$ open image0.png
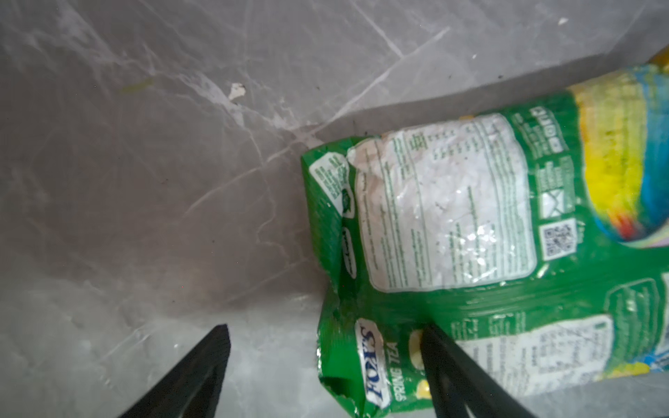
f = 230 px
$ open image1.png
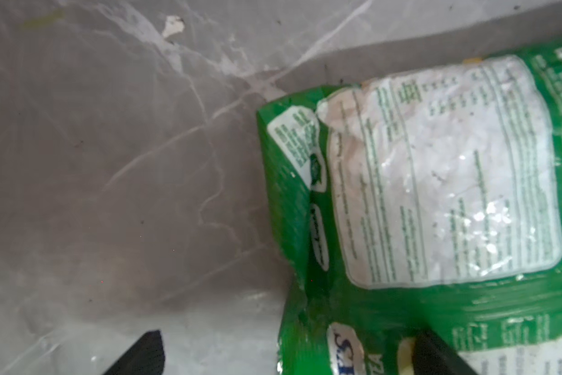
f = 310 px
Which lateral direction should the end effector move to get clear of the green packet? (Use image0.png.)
Left.
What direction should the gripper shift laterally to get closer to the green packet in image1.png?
Right.
